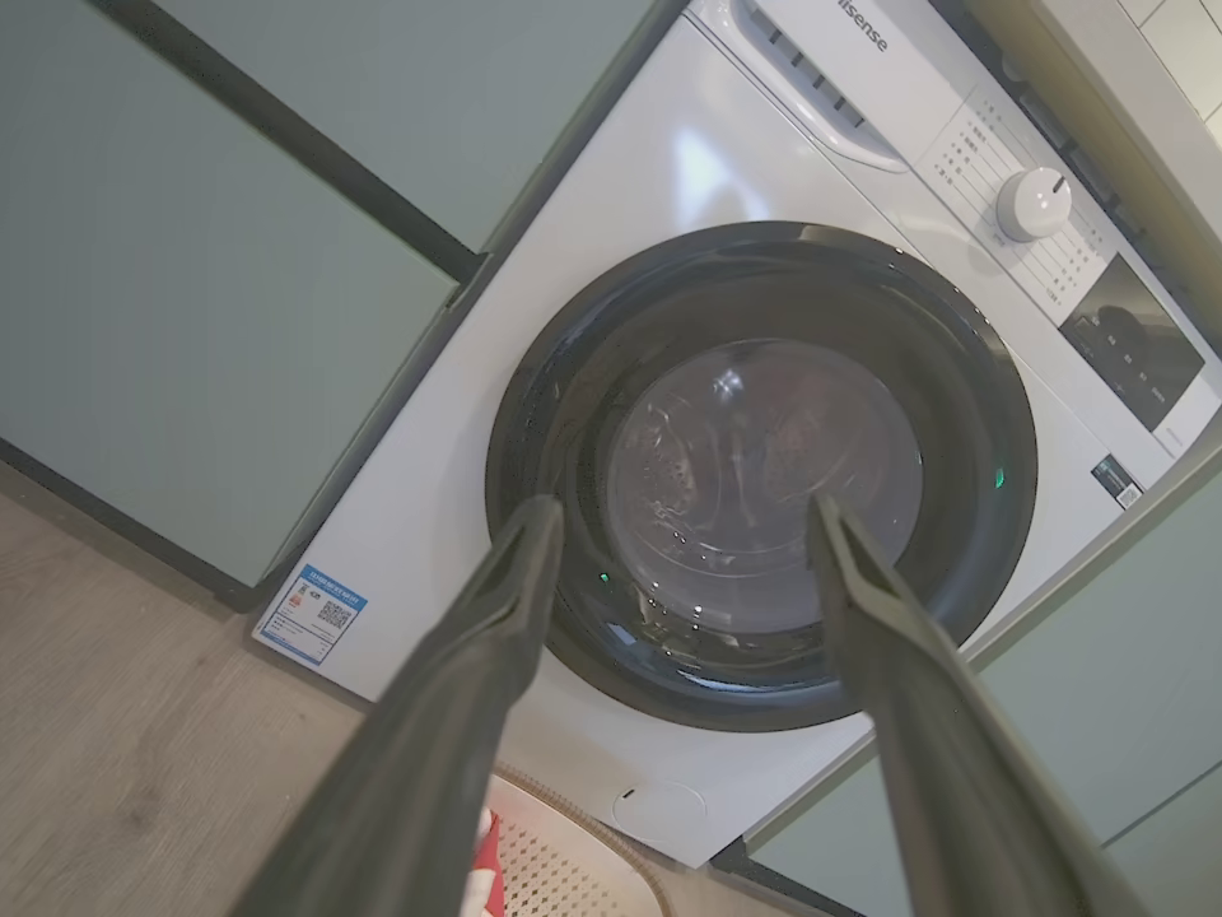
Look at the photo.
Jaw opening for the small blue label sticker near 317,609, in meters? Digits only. 0.068
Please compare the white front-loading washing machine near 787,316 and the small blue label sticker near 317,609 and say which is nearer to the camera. white front-loading washing machine
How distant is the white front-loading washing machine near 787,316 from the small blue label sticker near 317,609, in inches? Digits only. 21.6
